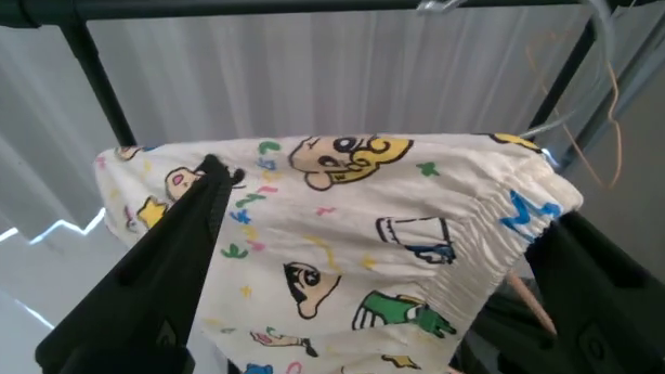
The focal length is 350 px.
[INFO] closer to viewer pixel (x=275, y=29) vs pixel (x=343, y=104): Pixel (x=275, y=29)
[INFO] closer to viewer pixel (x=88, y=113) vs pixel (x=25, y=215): Pixel (x=88, y=113)
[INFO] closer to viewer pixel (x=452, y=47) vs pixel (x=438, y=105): Pixel (x=452, y=47)
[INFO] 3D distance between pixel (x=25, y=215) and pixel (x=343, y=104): 4.3 feet
